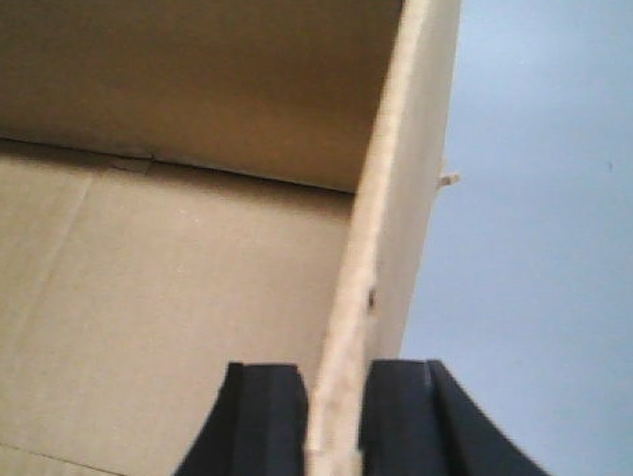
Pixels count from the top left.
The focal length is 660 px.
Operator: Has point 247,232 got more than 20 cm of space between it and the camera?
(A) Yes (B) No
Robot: A
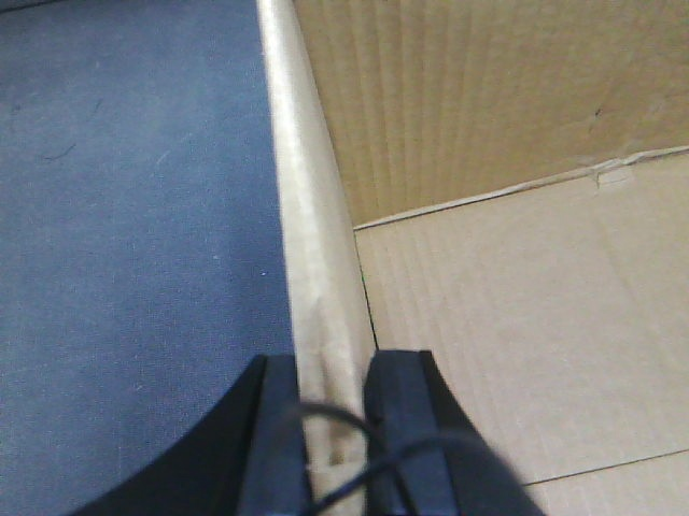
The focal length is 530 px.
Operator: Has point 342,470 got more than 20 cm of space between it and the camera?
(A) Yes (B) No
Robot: B
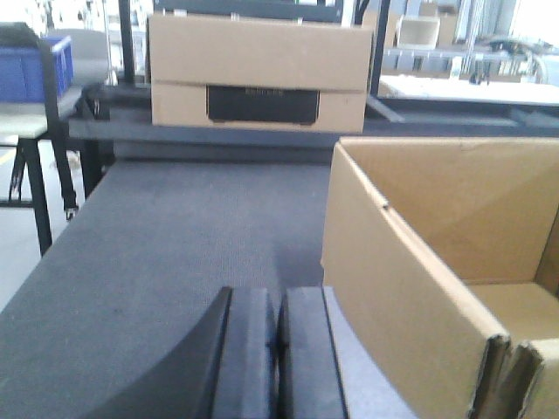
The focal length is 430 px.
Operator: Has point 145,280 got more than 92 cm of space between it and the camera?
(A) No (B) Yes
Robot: A
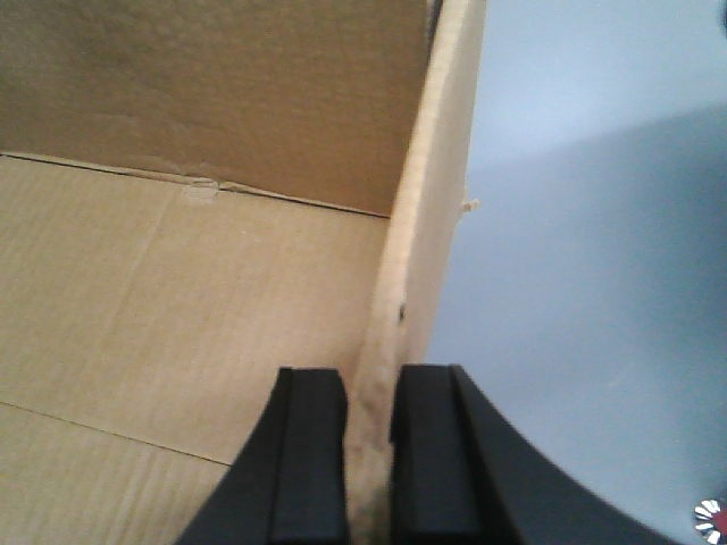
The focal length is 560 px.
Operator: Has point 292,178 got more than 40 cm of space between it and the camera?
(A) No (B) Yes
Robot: A
